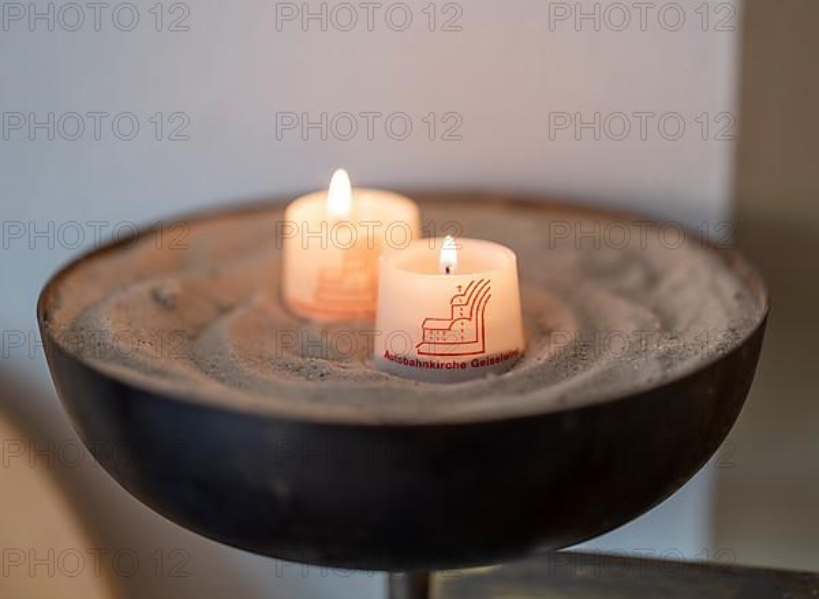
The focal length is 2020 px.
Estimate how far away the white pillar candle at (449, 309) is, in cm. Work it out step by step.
Edges: (375, 309), (522, 309)
Physical span ~ 5.0 cm
Span in the image = 522 - 375 = 147 px
Distance from the camera = focal length * physical span / span in the image = 2020 * 5.0 / 147 = 68.7 cm
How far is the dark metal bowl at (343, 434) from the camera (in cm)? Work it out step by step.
Edges: (40, 339), (765, 339)
Physical span ~ 22.1 cm
Span in the image = 765 - 40 = 725 px
Distance from the camera = focal length * physical span / span in the image = 2020 * 22.1 / 725 = 61.6 cm
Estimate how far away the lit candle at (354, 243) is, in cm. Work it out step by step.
Edges: (342, 169), (342, 321)
Physical span ~ 5.6 cm
Span in the image = 321 - 169 = 152 px
Distance from the camera = focal length * physical span / span in the image = 2020 * 5.6 / 152 = 74.4 cm
